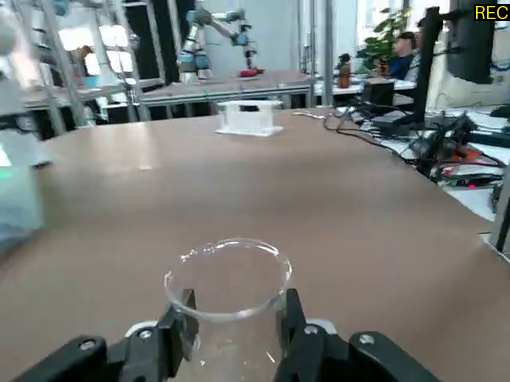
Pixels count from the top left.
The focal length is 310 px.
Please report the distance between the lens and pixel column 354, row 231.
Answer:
425 mm
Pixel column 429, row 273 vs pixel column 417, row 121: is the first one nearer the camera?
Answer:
yep
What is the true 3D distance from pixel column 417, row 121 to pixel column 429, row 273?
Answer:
768 mm
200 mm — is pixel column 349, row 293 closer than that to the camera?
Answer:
nope
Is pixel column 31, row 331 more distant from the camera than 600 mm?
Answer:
nope
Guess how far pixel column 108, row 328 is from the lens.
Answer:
299 mm
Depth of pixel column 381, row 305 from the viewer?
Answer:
299 mm
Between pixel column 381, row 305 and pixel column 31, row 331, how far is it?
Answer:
346 mm
